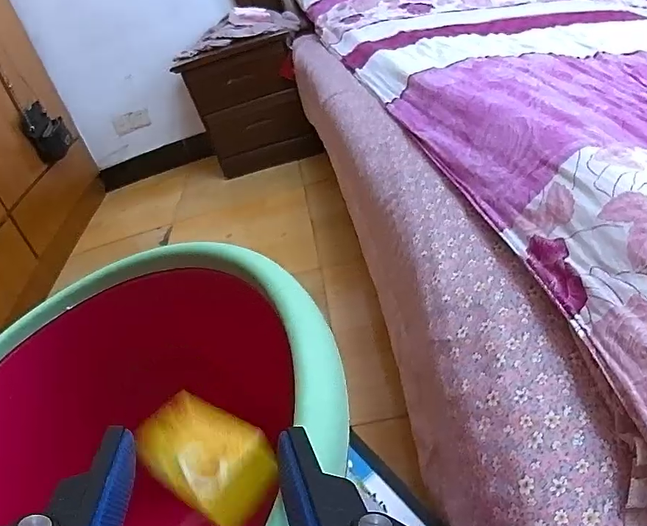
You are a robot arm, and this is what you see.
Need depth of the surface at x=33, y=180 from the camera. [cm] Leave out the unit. 145.2
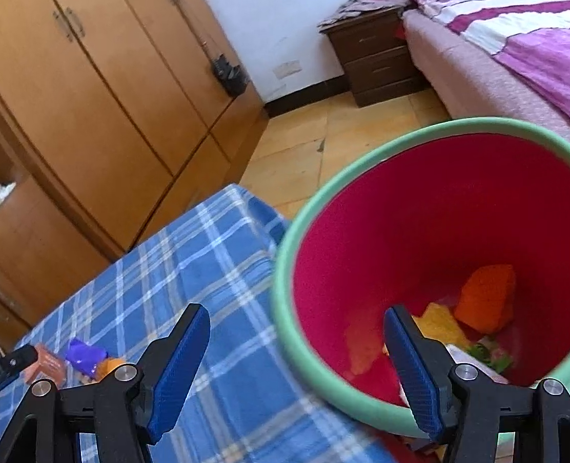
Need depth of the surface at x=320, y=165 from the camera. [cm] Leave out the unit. 147.4
